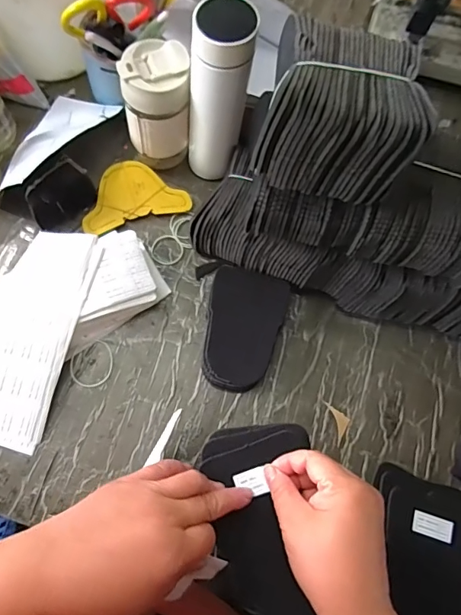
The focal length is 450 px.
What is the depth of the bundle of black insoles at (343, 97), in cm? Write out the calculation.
Endpoints: (370, 33), (328, 198)
Physical span ~ 14.8 cm
Span in the image = sqrt((370 - 328)**2 + (198 - 33)**2) = 170 px
Depth = focal length * physical span / span in the image = 450 * 14.8 / 170 = 39.2 cm
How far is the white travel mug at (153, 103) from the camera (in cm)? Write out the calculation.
Endpoints: (154, 38), (154, 169)
Physical span ~ 16.3 cm
Span in the image = 169 - 38 = 131 px
Depth = focal length * physical span / span in the image = 450 * 16.3 / 131 = 56.0 cm
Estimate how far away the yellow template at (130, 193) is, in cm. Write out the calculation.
Endpoints: (82, 226), (191, 197)
Physical span ~ 15.4 cm
Span in the image = sqrt((191 - 82)**2 + (226 - 197)**2) = 113 px
Depth = focal length * physical span / span in the image = 450 * 15.4 / 113 = 61.3 cm
